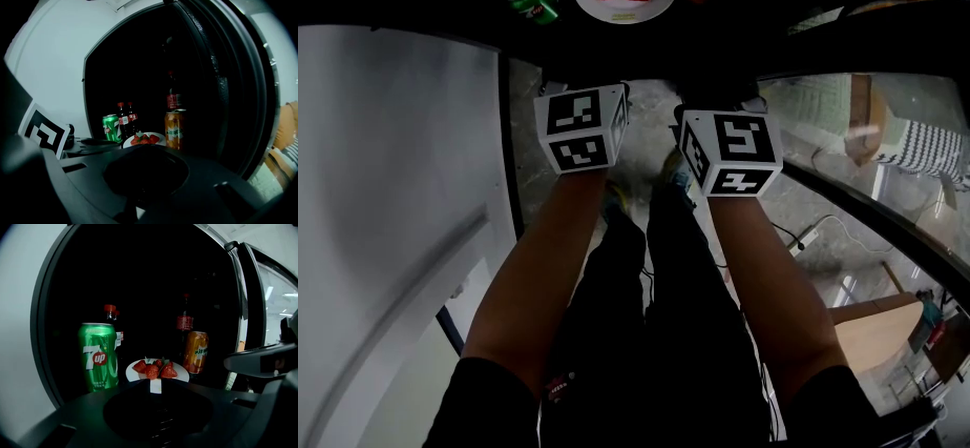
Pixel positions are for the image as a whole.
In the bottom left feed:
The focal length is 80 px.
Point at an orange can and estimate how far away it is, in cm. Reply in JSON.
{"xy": [196, 352], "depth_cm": 18.6}
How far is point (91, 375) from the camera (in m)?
0.092
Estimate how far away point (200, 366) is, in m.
0.188
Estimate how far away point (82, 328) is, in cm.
8.6
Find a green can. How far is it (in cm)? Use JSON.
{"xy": [97, 356], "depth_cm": 9.3}
